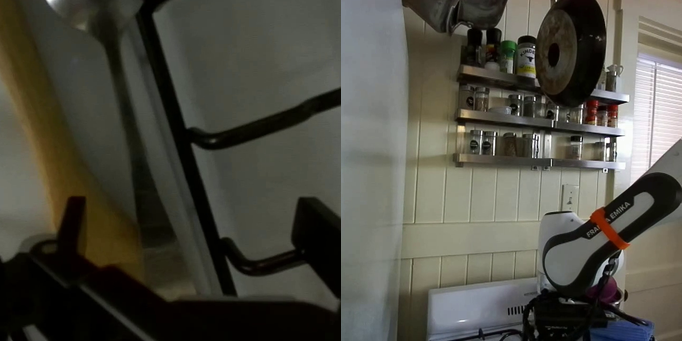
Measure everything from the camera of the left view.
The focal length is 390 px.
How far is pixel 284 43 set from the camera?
0.201 m

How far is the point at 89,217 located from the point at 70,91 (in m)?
0.057

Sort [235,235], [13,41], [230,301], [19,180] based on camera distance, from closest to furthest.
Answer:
[230,301] → [13,41] → [19,180] → [235,235]

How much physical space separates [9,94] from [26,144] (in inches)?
0.92

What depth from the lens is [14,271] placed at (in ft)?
0.352

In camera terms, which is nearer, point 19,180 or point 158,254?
point 19,180

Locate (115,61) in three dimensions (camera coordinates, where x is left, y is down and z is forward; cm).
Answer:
(2.4, -4.7, 16.7)

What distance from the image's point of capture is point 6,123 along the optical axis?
163mm

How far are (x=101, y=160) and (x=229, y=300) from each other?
9.8cm

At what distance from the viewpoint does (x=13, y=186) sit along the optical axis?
0.560ft

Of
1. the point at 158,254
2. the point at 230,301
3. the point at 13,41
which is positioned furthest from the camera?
the point at 158,254

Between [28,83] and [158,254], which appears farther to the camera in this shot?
[158,254]

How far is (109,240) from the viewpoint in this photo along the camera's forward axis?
0.177 m

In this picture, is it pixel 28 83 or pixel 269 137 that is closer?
pixel 28 83

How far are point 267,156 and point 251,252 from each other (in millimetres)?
56

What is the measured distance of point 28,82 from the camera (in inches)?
6.05

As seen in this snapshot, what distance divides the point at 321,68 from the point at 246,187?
0.070m

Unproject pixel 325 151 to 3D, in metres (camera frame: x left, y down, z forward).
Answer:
(-0.081, -0.010, 0.222)

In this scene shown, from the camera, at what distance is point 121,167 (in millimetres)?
180

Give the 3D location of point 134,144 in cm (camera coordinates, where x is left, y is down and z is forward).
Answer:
(1.7, -1.2, 17.9)

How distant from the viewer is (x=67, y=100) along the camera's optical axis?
0.166 meters

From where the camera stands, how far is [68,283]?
93 millimetres

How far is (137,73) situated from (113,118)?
0.074 ft
